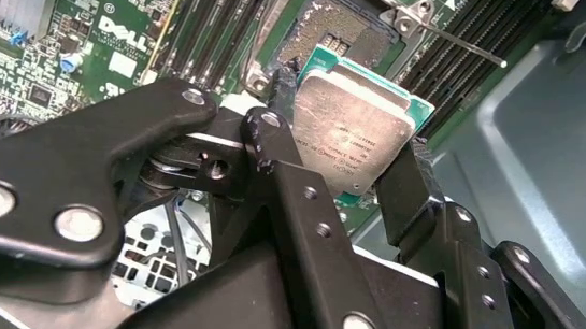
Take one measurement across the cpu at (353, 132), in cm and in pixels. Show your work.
Actual span ≈ 4.1 cm
Edges: (295, 100), (395, 156)
Apparent span = sqrt((395 - 295)^2 + (156 - 100)^2) = 115 px
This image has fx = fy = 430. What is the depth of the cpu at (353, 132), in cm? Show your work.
Distance from the camera = focal length * actual span / apparent span = 430 * 4.1 / 115 = 15.3 cm
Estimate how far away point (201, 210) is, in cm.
30.2
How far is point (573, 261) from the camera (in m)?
0.16
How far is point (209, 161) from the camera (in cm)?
10.8
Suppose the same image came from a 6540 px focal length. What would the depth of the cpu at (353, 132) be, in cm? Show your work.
Distance from the camera = focal length * actual span / apparent span = 6540 * 4.1 / 115 = 233.2 cm
